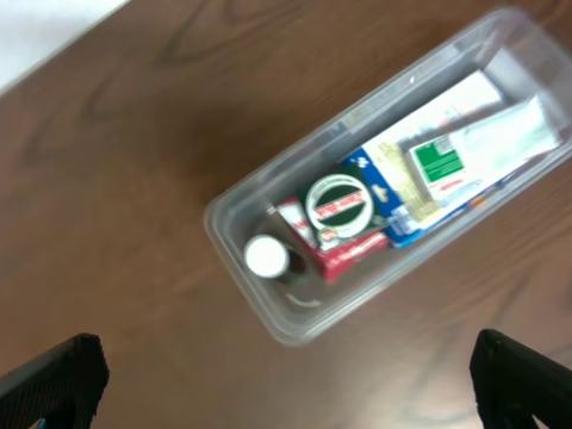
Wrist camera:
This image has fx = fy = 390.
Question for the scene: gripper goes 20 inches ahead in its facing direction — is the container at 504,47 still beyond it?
No.

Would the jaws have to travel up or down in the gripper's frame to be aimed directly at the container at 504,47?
Up.

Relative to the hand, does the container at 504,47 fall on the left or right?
Right.

